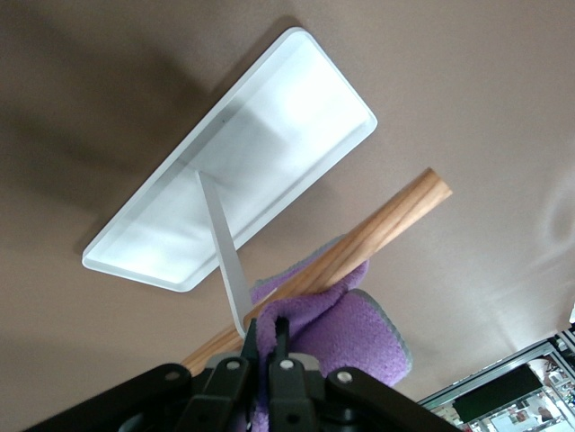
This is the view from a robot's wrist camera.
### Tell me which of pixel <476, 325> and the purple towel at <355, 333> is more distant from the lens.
pixel <476, 325>

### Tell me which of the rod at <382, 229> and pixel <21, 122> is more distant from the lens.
pixel <21, 122>

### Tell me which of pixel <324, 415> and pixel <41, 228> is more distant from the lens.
pixel <41, 228>

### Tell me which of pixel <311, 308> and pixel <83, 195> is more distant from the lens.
pixel <83, 195>

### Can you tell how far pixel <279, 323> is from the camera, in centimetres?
around 15.3 centimetres

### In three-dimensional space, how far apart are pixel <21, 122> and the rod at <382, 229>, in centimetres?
around 20.6 centimetres

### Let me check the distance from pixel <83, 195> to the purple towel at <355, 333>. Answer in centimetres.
around 20.4 centimetres

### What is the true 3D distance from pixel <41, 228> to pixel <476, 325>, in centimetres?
around 96.8 centimetres

